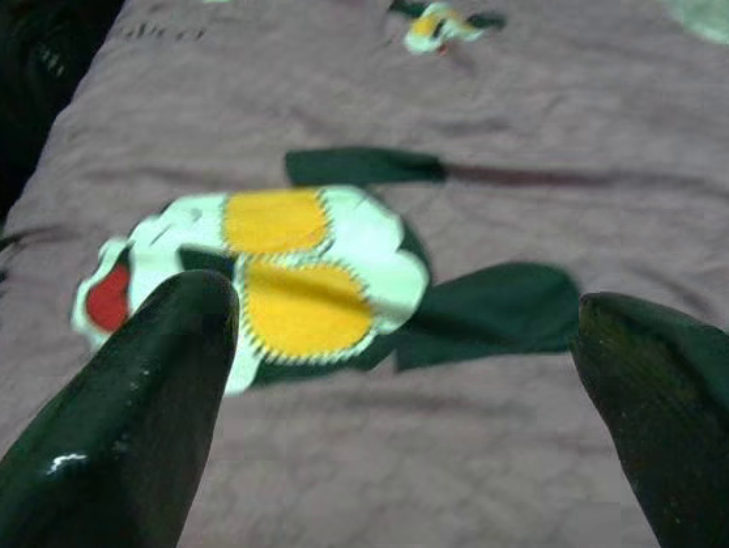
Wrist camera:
Question: From the camera, how far is point (319,162) in inches?
Answer: Point (319,162) sits about 14.0 in away.

Question: Quick one: depth of point (154,191) in inches?
Answer: That's 13.8 in.

Question: nearer the camera? point (472,24) or point (678,540)
Answer: Point (678,540).

Question: camera to point (498,126) distance pls
Report lengths in inches.
Answer: Estimated at 15.4 in.

Question: How far is point (484,122) from where the picture was taken in inches?
Answer: Close to 15.6 in.

